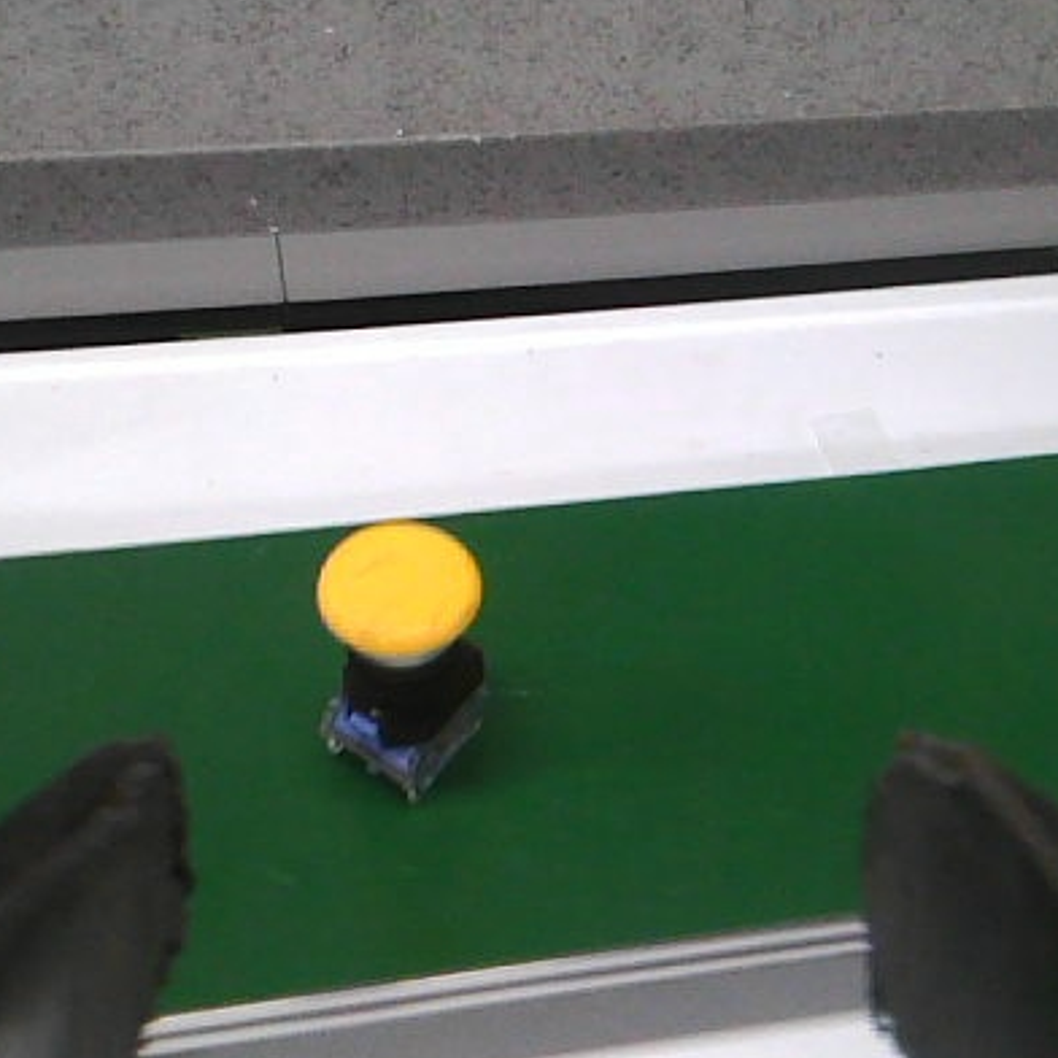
How wide does the hand have to open to take the yellow button? Give it in centimeters. -> Somewhere near 3.7 cm.
Looking at this photo, what's the depth of the yellow button? Give it in centimeters. -> The depth is 30.7 cm.
